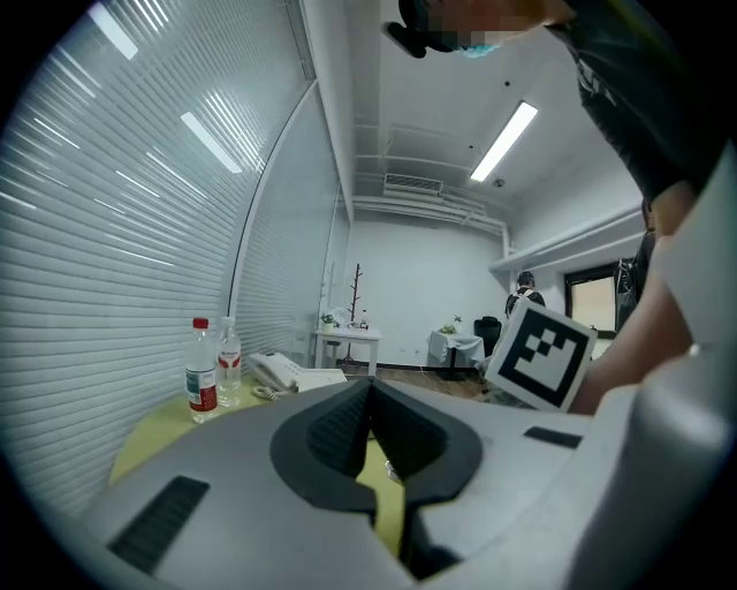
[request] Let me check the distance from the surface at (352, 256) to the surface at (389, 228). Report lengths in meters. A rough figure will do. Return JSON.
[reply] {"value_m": 0.9}
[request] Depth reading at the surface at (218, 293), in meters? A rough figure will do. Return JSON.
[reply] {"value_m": 0.5}
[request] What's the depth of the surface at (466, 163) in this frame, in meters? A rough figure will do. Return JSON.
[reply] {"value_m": 2.2}
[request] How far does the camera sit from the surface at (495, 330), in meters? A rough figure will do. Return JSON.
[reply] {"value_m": 2.8}
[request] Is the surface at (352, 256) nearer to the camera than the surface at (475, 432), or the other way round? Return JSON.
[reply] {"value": "surface at (475, 432)"}
